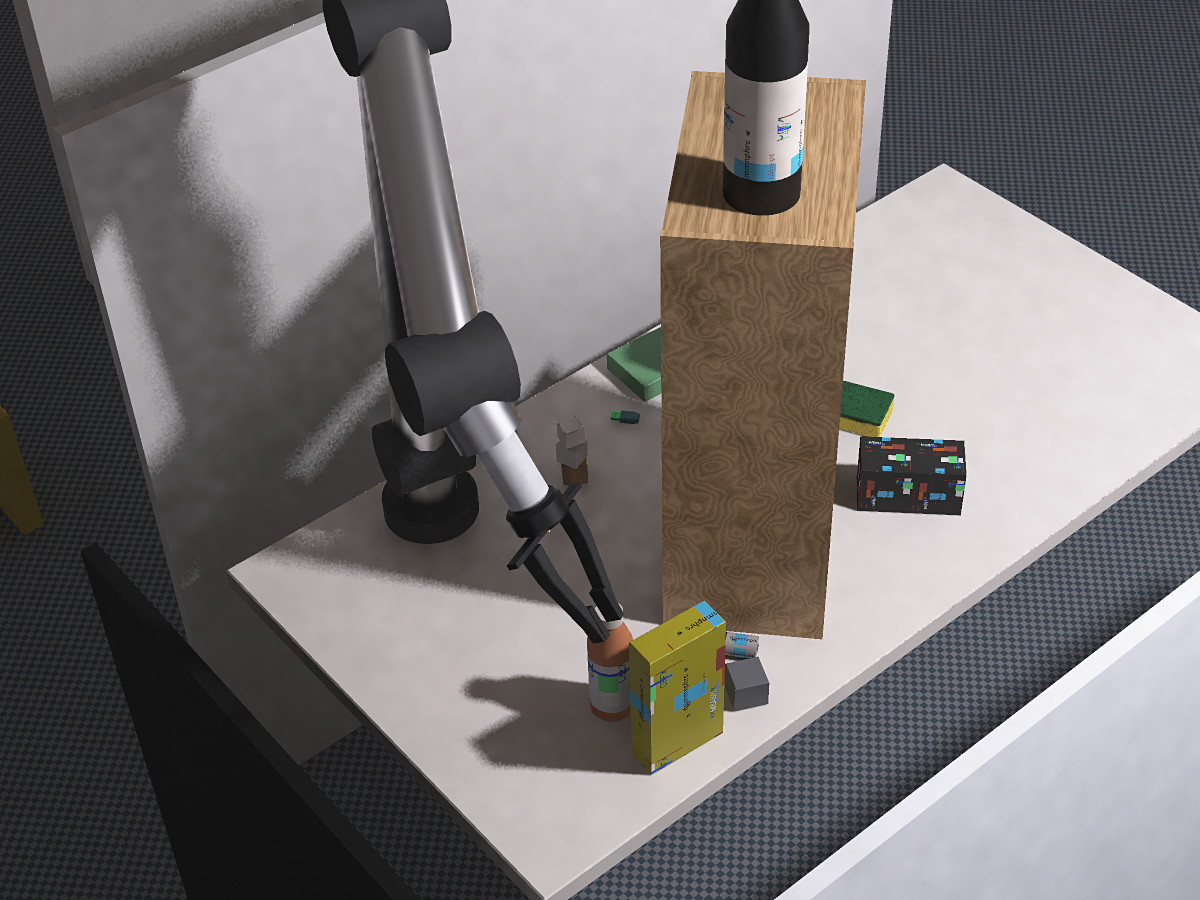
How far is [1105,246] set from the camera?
12.117 ft

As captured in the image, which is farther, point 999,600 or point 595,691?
point 999,600

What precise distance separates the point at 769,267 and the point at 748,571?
428 millimetres

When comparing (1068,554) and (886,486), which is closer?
(886,486)

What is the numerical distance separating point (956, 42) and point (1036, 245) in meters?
1.624

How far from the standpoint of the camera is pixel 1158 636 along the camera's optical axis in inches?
73.74

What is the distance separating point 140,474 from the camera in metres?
3.310

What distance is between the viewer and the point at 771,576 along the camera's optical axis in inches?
84.70

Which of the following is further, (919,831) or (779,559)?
(779,559)

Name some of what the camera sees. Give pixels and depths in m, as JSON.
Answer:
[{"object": "bottle", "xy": [610, 672], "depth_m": 2.076}, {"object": "box", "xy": [911, 475], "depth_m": 2.309}]

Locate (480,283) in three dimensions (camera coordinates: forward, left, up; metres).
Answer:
(2.554, 0.157, 0.219)

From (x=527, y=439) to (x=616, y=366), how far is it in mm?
163

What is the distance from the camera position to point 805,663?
2.187 meters

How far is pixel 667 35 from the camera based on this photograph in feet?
8.325

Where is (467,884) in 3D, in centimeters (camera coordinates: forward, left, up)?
(269.5, 18.4, -60.4)

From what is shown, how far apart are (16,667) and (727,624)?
51.97 inches

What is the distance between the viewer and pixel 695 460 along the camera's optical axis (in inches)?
80.50

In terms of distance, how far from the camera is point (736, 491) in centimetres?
206.8
